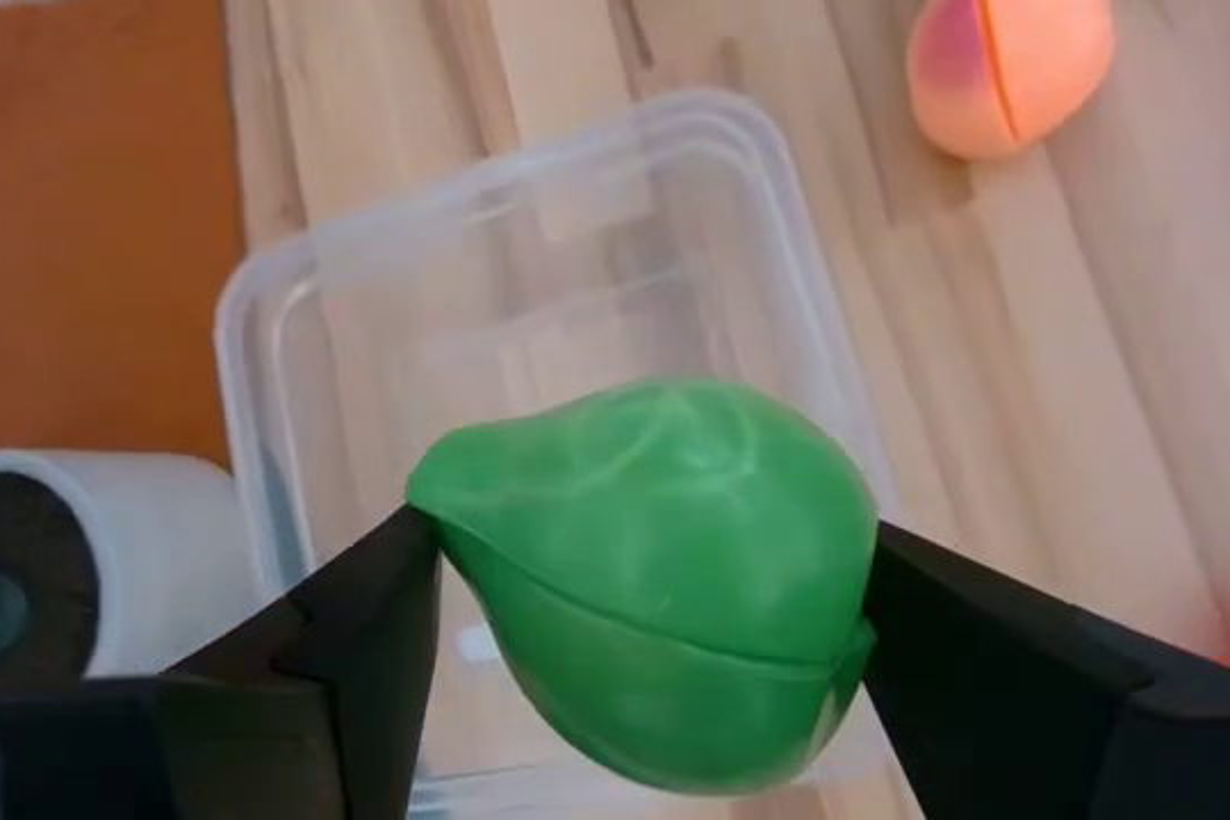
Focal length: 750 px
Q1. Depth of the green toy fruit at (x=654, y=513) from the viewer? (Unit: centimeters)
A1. ~7.8 cm.

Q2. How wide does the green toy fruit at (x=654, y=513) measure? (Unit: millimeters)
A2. ~46 mm.

